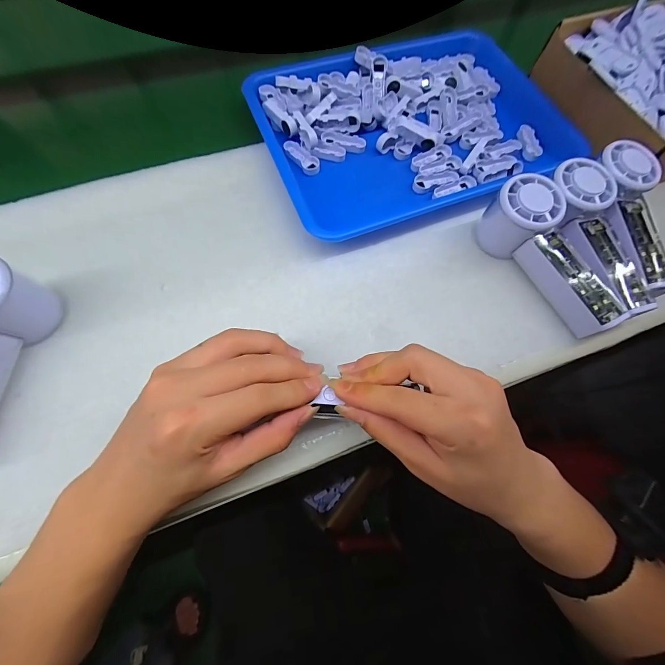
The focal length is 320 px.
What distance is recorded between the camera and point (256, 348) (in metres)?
0.206

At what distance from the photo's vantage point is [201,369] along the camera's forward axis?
0.592 feet

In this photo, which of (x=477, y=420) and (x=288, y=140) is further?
(x=288, y=140)

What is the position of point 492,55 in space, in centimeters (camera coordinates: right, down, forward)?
(21.0, -36.3, 41.4)

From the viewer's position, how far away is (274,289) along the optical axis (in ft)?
0.986

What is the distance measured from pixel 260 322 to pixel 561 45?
1.518 feet

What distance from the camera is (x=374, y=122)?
1.210ft

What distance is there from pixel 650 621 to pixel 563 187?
36.3 centimetres

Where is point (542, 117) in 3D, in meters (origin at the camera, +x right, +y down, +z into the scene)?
(0.260, -0.266, 0.390)

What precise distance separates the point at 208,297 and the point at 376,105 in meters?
0.295

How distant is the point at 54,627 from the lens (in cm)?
17.0

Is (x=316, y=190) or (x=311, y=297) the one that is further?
(x=316, y=190)

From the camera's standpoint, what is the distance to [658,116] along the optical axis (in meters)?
0.325

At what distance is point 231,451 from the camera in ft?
0.622

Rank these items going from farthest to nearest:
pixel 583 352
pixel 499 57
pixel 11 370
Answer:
pixel 499 57 → pixel 583 352 → pixel 11 370

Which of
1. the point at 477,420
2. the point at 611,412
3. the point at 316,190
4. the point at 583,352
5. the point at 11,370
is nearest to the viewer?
the point at 477,420

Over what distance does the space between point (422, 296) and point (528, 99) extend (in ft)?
1.041

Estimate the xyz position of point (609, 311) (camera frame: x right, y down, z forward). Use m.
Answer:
(0.238, -0.018, 0.272)

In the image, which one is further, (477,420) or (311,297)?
(311,297)

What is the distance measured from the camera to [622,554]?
22.7 cm

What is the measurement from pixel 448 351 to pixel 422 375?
0.109 meters

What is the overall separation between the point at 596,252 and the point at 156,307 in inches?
16.00

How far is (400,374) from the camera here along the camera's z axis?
20.1cm
